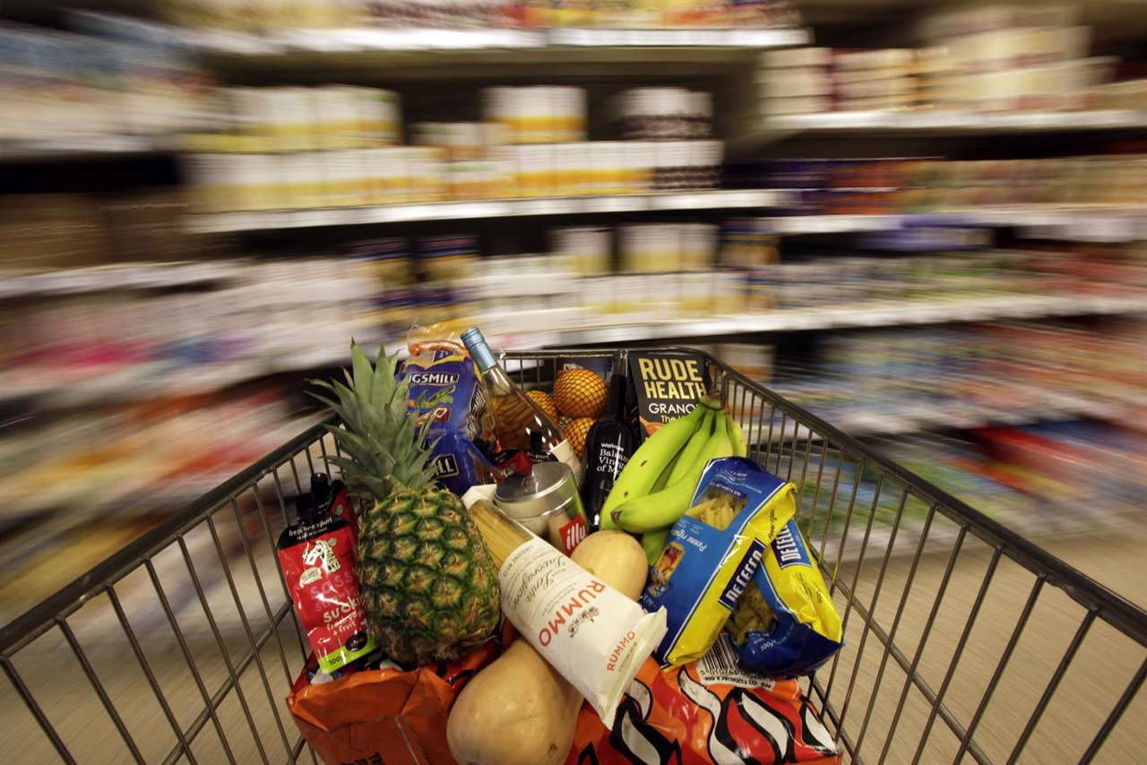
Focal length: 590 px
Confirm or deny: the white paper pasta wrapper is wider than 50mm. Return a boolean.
True
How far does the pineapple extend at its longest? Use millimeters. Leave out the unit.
280
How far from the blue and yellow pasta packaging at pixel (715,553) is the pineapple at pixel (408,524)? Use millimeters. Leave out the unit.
276
